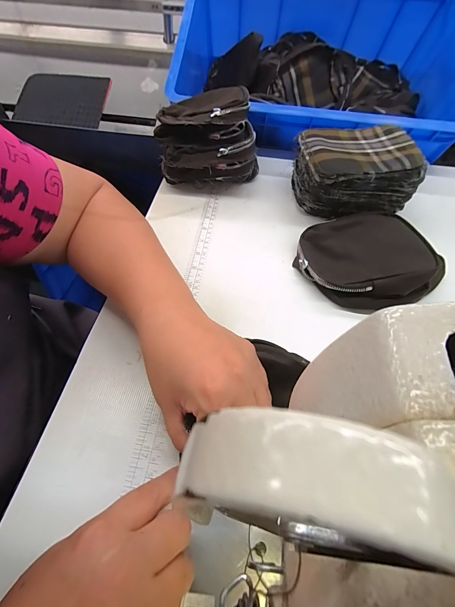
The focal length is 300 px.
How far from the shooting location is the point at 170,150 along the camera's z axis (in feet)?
1.418

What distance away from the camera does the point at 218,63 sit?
0.700 m

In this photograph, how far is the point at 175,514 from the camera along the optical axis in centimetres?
19.3

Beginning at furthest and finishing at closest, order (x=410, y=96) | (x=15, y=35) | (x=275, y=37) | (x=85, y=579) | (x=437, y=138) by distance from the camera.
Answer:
1. (x=15, y=35)
2. (x=275, y=37)
3. (x=410, y=96)
4. (x=437, y=138)
5. (x=85, y=579)

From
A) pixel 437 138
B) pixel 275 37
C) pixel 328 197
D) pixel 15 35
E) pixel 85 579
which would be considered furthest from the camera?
pixel 15 35

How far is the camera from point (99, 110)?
28.26 inches

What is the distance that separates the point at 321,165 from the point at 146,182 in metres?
0.404

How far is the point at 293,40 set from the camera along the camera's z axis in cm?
65.9

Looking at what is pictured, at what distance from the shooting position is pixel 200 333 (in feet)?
0.767

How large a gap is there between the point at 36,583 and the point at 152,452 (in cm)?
10.1

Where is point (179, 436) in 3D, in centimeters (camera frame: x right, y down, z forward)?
(-3.6, 9.8, 22.6)

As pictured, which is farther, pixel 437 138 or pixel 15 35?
pixel 15 35

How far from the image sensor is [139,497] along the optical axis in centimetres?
19.6

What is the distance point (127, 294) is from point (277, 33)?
80.0cm

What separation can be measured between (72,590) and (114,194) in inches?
13.23

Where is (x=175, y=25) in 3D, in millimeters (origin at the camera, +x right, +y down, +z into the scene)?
(-135, -715, 722)

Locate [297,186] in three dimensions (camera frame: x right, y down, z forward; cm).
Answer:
(10.5, -17.7, 44.3)

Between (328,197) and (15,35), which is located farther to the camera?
(15,35)

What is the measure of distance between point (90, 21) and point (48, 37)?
12.9 centimetres

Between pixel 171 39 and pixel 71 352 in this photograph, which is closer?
pixel 71 352

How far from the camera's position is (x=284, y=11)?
0.623 m

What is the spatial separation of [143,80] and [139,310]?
781 mm

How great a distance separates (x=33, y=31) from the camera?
31.03 inches
